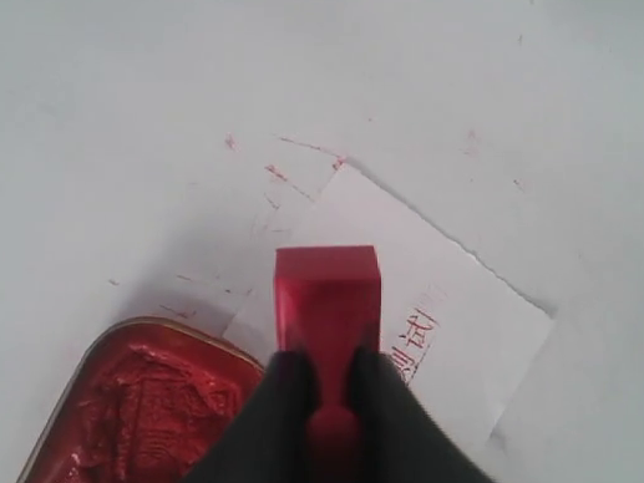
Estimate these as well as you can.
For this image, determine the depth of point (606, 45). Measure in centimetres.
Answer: Looks like 36.6 centimetres.
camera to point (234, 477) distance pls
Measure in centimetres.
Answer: Looks like 7.5 centimetres.
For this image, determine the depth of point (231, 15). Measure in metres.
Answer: It's roughly 0.297 metres from the lens.
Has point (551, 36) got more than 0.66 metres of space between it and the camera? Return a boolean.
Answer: false
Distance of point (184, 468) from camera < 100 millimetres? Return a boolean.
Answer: false
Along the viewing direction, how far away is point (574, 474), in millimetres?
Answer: 336 millimetres or so.
